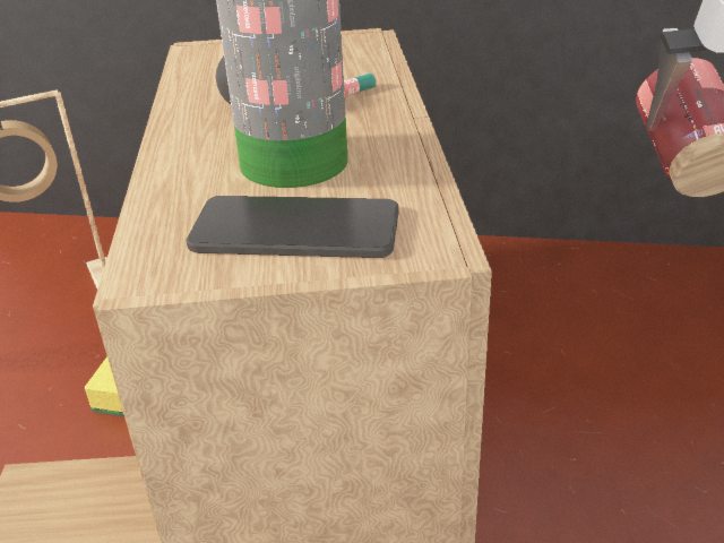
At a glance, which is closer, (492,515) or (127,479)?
(492,515)

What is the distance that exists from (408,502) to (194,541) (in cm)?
17.1

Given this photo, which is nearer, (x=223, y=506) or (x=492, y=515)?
(x=223, y=506)

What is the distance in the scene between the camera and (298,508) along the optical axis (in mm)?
620

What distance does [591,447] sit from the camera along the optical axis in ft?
2.750

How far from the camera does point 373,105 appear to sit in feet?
2.440

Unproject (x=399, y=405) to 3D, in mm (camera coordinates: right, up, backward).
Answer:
(27, -95, -569)

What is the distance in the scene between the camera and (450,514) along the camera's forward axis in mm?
642

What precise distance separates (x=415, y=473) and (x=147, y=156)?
0.339 m

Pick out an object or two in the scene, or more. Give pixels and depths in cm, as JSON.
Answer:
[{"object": "phone", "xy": [295, 226], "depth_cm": 55.6}]

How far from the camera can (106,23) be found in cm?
108.7

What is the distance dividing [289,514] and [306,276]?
8.33 inches

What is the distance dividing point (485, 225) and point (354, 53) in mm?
401

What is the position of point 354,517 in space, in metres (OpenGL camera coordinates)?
(-0.006, -0.193, -0.633)

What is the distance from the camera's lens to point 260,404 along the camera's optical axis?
1.823 feet

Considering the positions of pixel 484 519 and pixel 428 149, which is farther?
pixel 484 519

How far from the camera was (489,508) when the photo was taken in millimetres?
779

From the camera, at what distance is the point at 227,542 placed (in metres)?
0.635
